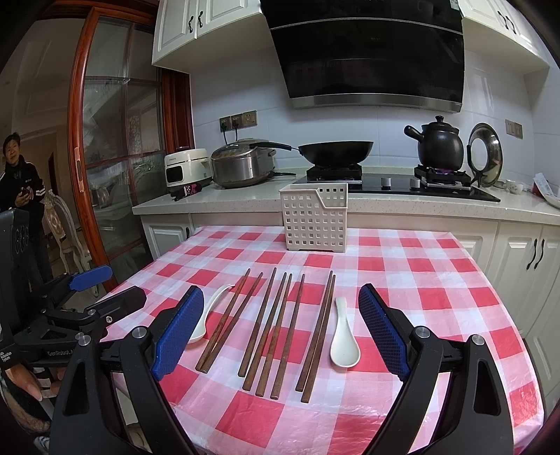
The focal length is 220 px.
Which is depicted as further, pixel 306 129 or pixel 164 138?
pixel 164 138

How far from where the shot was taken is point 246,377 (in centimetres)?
20.8

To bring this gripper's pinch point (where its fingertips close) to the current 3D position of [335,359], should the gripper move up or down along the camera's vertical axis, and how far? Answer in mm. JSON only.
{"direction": "down", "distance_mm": 108}

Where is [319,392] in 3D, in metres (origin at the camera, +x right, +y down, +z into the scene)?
(0.041, 0.172, 0.181)

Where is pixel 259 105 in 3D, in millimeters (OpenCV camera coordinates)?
(-126, -730, 1092)

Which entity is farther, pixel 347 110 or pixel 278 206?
pixel 347 110

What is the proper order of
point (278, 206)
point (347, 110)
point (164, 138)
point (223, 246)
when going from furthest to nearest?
point (164, 138), point (347, 110), point (278, 206), point (223, 246)

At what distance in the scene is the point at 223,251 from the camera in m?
0.552

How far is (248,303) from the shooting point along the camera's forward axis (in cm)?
34.4

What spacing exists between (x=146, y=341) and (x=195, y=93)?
158.0cm

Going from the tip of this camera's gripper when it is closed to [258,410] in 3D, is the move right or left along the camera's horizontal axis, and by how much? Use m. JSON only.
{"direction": "left", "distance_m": 0.025}

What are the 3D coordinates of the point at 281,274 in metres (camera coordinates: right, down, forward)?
(0.000, 0.084, 0.422)

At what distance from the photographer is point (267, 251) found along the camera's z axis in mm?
526

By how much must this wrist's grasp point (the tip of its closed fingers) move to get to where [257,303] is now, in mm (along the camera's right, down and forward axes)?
(-40, 81, 212)

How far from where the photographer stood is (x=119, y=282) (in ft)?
3.122

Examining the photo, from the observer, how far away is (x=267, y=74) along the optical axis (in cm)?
100.2

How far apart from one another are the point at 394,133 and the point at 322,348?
108.6 centimetres

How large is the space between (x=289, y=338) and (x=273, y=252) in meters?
0.274

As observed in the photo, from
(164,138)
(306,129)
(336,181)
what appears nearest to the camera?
(336,181)

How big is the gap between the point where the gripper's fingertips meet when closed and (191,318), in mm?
57

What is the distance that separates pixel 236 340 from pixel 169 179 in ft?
3.353

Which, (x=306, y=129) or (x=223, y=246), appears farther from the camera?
(x=306, y=129)

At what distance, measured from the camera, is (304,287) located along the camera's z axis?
1.219 ft

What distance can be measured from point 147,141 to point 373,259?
1.369 metres

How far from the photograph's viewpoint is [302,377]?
202 millimetres

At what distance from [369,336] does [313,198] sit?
29.6 cm

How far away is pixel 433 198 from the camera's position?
499 mm
